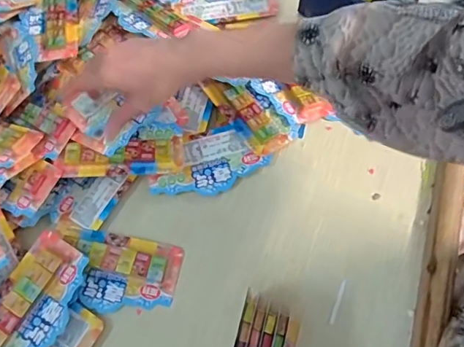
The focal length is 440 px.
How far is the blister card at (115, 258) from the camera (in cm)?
47.3
